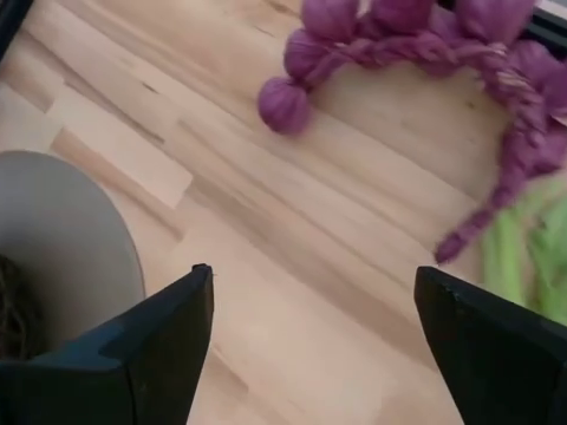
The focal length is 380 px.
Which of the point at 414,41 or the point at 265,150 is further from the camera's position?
the point at 265,150

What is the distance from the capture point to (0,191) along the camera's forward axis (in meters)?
0.45

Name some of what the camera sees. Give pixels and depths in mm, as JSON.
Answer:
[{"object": "grapes", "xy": [442, 47], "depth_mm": 284}]

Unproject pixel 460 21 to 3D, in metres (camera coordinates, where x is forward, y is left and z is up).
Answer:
(0.283, -0.132, 0.142)

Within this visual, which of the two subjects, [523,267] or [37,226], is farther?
[37,226]

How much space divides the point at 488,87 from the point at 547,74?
0.04 m

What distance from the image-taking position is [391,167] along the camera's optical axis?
0.34 meters

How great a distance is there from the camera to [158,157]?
40.0 centimetres

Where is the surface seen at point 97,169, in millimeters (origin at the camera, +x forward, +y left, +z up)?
(418, 204, 47)

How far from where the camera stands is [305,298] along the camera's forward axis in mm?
350

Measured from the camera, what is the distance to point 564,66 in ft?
0.88

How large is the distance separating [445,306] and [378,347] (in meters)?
0.26

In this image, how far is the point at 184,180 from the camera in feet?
1.28

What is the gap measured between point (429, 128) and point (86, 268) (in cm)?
37.4

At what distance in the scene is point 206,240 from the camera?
0.38 m

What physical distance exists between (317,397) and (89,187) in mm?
321

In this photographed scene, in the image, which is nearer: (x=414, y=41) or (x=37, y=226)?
(x=414, y=41)

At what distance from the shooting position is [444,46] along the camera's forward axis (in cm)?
28.3
